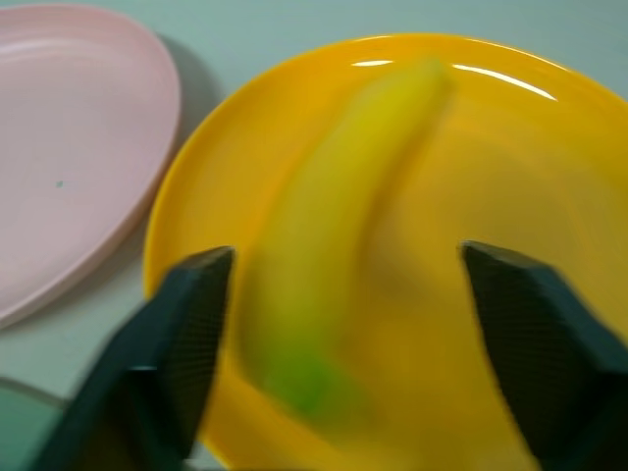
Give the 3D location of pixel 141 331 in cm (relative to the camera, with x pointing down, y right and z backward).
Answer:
(1.6, -2.8, -6.4)

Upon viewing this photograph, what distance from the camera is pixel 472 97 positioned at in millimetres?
176

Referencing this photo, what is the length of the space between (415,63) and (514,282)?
135mm

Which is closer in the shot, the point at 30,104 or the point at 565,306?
the point at 565,306

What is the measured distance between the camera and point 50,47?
220 millimetres

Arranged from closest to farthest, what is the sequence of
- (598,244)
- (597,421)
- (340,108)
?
(597,421) → (598,244) → (340,108)

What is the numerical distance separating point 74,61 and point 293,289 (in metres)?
0.200

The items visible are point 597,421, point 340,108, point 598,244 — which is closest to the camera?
point 597,421

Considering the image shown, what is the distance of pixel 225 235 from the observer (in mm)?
145

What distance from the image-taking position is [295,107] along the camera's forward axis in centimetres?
17.7

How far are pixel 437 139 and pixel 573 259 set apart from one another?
0.071 metres

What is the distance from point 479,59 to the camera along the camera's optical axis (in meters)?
0.174

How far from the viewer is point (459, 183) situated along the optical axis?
157 mm

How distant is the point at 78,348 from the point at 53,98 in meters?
0.142

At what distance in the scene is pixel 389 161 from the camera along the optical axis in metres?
0.153

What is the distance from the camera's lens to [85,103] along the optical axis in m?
0.199

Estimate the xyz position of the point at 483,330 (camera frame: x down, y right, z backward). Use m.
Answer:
(0.023, 0.041, -0.091)

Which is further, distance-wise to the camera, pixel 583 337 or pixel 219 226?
pixel 219 226

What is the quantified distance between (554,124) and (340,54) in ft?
0.328

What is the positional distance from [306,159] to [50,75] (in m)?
0.166

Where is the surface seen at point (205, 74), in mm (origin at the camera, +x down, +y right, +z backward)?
(-84, -54, -201)

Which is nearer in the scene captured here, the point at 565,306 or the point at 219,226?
the point at 565,306

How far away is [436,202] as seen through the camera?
0.497 feet
